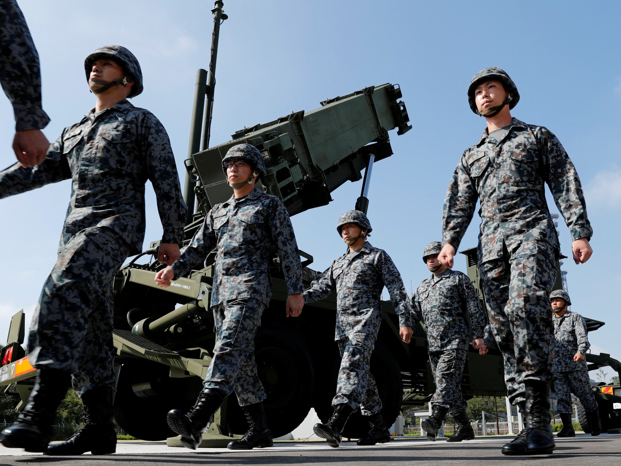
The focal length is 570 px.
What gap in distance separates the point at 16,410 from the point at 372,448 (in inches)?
133

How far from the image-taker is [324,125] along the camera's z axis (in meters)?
7.46

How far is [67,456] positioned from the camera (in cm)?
255

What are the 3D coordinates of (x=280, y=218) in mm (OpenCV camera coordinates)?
(-194, -93, 3711)

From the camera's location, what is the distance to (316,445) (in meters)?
4.98

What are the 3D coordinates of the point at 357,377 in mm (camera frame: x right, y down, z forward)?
(348, 1075, 4261)

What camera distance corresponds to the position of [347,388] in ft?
13.8

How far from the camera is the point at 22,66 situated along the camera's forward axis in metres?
1.85

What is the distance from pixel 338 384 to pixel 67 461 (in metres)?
2.34

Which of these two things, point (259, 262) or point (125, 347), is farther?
point (125, 347)

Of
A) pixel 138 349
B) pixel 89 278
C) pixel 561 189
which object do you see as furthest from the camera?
pixel 138 349

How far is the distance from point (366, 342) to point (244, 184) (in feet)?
5.23

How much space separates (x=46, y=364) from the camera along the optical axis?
86.5 inches

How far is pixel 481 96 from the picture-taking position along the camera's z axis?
330 centimetres

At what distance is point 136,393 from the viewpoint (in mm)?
5364

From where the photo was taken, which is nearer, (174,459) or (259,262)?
(174,459)

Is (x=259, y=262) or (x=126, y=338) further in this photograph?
(x=126, y=338)

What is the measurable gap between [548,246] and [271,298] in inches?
105

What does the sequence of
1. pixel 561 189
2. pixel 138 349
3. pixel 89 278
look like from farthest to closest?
pixel 138 349, pixel 561 189, pixel 89 278

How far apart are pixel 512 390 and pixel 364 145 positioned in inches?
220

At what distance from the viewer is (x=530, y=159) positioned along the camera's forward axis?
3.09 metres

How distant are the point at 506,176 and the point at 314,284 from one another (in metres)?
2.34

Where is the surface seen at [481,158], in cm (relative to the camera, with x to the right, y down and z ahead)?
(96, -42, 325)
